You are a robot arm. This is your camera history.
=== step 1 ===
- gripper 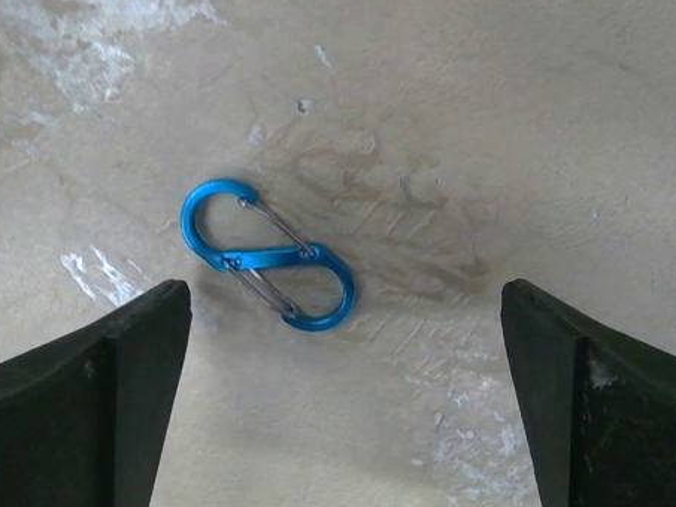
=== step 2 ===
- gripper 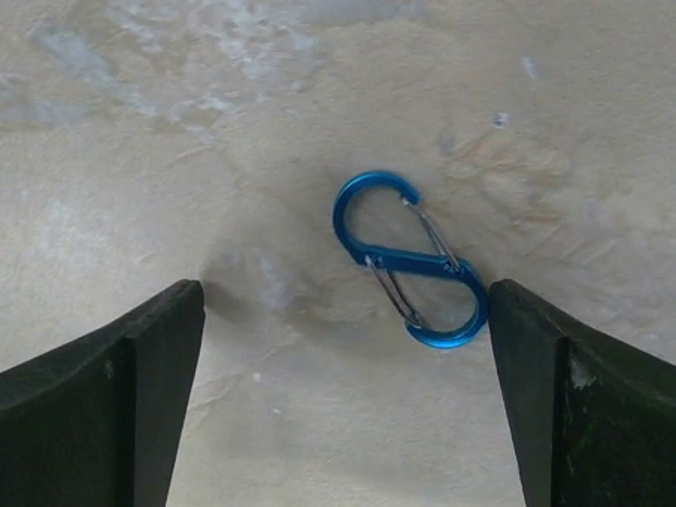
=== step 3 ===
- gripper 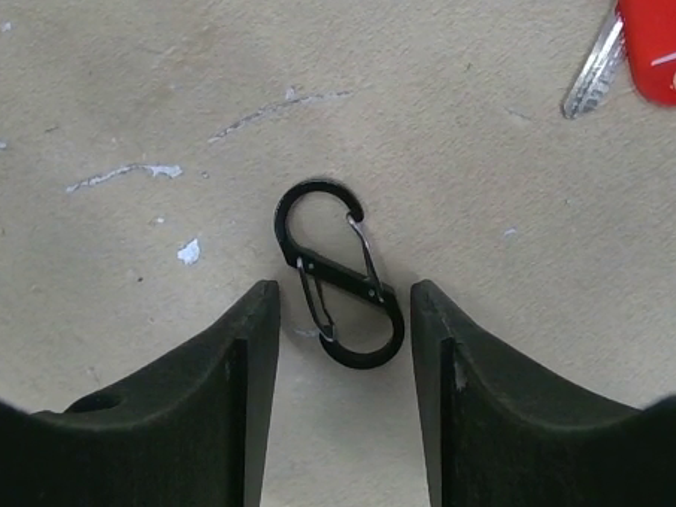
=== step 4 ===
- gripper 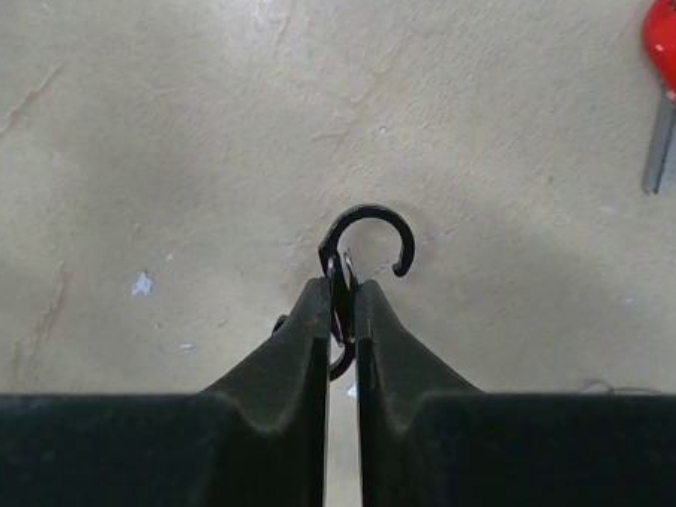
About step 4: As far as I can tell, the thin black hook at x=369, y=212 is 16.1 centimetres from the camera.
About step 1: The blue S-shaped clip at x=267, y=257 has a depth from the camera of 15.4 centimetres.
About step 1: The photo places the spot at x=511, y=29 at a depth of 14.0 centimetres.
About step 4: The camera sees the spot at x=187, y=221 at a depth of 16.7 centimetres.
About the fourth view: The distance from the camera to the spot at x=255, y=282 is 17.1 centimetres.
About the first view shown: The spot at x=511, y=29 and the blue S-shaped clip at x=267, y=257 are 8.3 centimetres apart.
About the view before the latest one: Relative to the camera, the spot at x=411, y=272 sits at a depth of 15.1 centimetres.
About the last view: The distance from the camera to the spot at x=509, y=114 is 14.9 centimetres.
